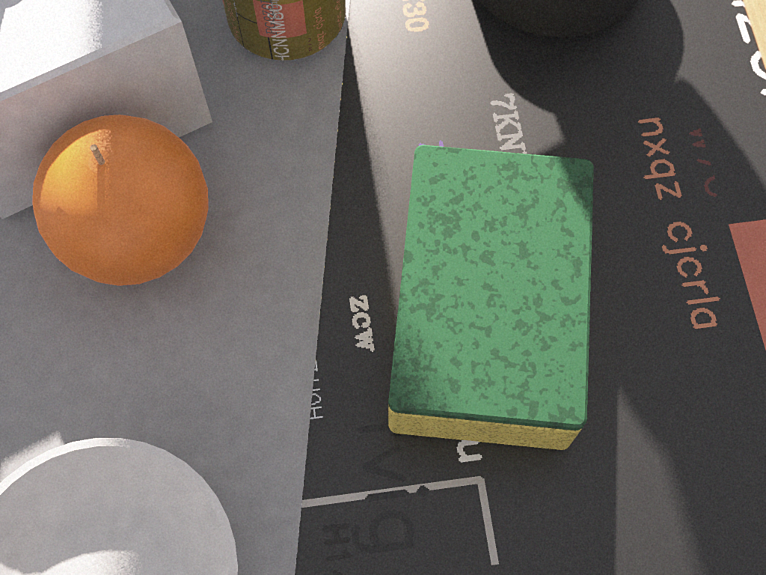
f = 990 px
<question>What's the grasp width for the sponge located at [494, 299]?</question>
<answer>~6.8 cm</answer>
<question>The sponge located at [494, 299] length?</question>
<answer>~11.0 cm</answer>
